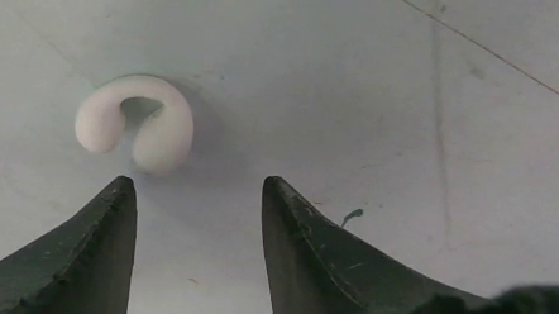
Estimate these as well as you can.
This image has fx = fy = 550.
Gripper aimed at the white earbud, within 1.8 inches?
Yep
